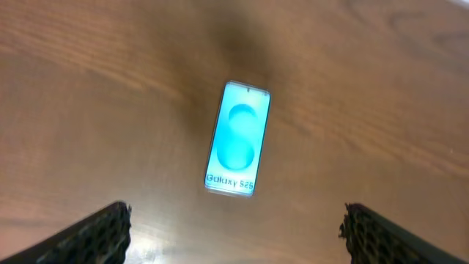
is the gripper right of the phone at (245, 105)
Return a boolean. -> false
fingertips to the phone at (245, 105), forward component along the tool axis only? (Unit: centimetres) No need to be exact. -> approximately 24 centimetres
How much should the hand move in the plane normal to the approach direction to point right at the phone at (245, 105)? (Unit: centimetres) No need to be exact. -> right by 1 centimetre, then down by 4 centimetres
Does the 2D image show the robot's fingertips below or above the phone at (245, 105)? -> below
